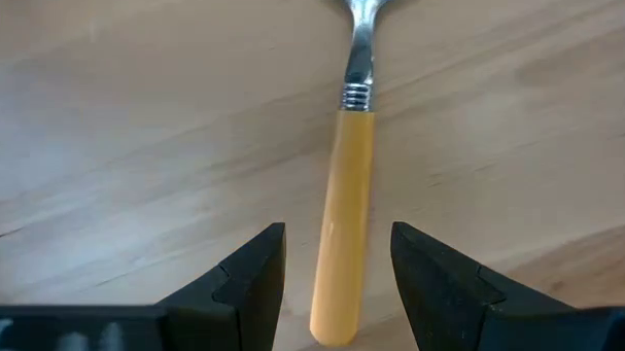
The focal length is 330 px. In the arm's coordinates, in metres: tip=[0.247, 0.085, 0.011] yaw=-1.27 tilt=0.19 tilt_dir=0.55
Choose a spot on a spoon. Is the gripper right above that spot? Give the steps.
Spoon: pixel (341, 265)
Where the gripper would land: (341, 223)
Error right in the image ≈ 0.000 m
Error up in the image ≈ -0.016 m
Image right, in the arm's axes = (cos(yaw), sin(yaw)) = (cos(-1.27), sin(-1.27)) = (0.296, -0.955)
Image up, in the arm's axes = (-sin(yaw), cos(yaw)) = (0.955, 0.296)
Move = error right × image right + error up × image up = 0.000 × (0.296, -0.955) + (-0.016) × (0.955, 0.296) = (-0.015, -0.005) m
Goal = tip + move = (0.247, 0.085) + (-0.015, -0.005) = (0.232, 0.080) m
Length of the move = √((-0.015)² + (-0.005)²) = 0.016 m
Lined up (within 0.02 m)? 0.016 < 0.02, so yes
